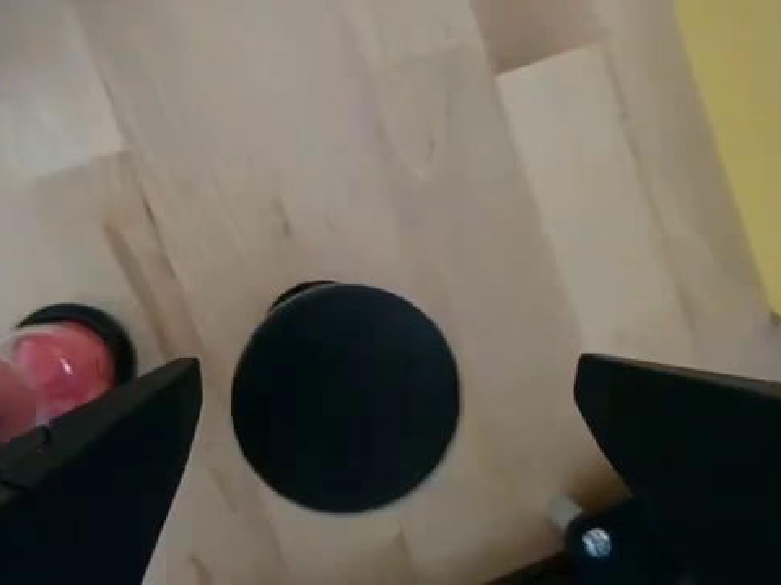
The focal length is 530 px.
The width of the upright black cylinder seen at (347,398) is 42 millimeters.
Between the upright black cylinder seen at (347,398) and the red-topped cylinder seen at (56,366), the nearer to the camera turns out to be the upright black cylinder.
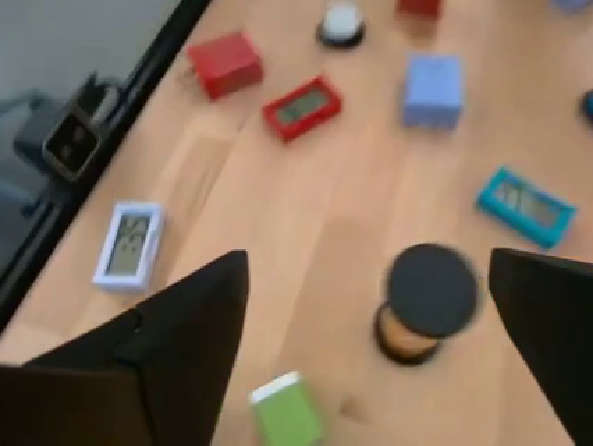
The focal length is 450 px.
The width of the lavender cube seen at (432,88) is 48 millimeters.
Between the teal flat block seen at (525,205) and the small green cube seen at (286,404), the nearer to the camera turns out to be the small green cube.
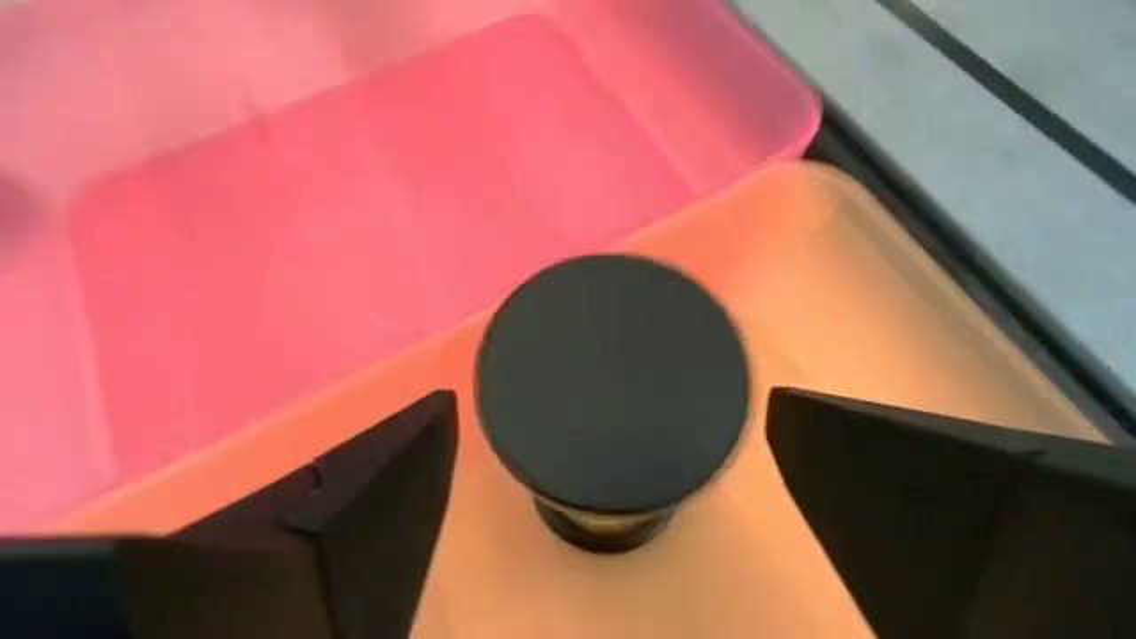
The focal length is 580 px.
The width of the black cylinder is 45 millimeters.
